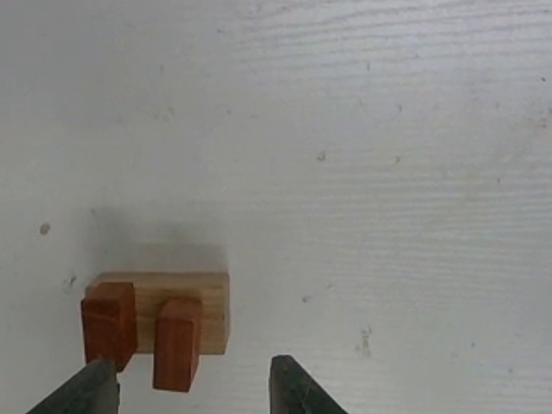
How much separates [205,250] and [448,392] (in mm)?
131

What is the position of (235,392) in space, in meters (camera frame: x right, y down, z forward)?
(-0.019, 0.088, 0.310)

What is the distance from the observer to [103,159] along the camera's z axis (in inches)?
11.68

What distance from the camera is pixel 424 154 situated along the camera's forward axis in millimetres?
296

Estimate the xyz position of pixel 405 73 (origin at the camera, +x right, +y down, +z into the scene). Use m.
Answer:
(0.053, -0.055, 0.292)

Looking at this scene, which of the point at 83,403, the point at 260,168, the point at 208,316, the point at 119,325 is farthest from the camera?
the point at 260,168

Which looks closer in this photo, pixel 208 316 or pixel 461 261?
pixel 208 316

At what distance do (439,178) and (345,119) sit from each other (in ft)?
0.158

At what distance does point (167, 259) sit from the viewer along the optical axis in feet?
0.992

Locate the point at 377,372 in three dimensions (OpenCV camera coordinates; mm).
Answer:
(47, 77, 309)

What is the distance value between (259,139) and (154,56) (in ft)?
0.187

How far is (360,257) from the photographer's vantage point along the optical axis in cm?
30.2

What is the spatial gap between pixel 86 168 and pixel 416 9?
155mm

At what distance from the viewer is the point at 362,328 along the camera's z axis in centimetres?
30.6

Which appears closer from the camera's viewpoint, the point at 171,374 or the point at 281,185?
the point at 171,374

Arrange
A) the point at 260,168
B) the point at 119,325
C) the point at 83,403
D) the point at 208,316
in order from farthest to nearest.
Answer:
the point at 260,168
the point at 208,316
the point at 119,325
the point at 83,403

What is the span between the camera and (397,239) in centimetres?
30.1

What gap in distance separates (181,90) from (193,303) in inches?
3.67

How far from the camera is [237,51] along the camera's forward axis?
11.46 inches

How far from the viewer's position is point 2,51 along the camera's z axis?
0.954 feet

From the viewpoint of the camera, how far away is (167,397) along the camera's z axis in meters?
0.311

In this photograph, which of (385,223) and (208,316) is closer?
(208,316)

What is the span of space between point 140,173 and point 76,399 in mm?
196
